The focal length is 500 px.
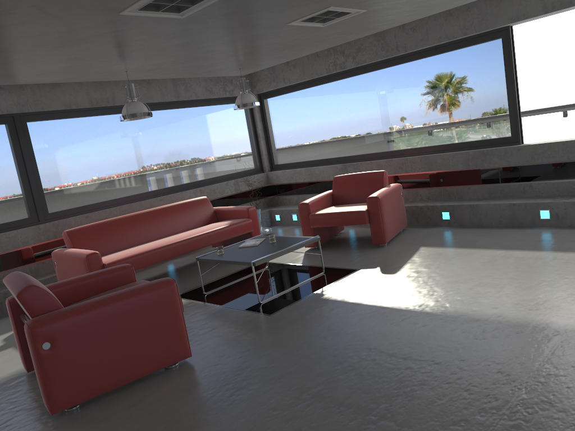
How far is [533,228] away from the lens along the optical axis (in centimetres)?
600

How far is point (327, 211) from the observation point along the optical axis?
6549 millimetres

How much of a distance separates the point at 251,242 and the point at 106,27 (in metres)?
2.79

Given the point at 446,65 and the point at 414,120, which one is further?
the point at 414,120

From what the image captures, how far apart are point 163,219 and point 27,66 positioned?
9.22ft

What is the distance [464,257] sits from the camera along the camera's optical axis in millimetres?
5283

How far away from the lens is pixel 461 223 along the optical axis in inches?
264

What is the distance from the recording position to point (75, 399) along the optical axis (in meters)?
3.31

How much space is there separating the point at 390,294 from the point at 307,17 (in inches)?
107

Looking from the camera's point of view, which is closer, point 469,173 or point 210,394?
point 210,394

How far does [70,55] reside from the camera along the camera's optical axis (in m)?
4.65

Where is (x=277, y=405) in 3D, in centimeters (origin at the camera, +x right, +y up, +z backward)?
(-6, -114, -298)

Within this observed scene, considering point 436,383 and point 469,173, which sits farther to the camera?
point 469,173

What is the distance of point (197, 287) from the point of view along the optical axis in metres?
5.92

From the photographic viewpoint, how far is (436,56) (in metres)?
7.02

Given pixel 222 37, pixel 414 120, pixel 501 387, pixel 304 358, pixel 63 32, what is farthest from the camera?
pixel 414 120

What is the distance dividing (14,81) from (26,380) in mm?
3223

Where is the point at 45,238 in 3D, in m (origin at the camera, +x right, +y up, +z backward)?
(-3.27, -0.32, -6.74)

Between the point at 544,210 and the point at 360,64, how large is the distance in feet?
11.3

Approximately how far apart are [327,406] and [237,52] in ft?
14.3

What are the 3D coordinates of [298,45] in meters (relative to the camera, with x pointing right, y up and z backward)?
(0.14, 2.10, -6.15)

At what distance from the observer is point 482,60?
6.60m

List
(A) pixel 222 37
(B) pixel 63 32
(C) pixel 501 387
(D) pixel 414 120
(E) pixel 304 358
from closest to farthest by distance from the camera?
(C) pixel 501 387 < (E) pixel 304 358 < (B) pixel 63 32 < (A) pixel 222 37 < (D) pixel 414 120
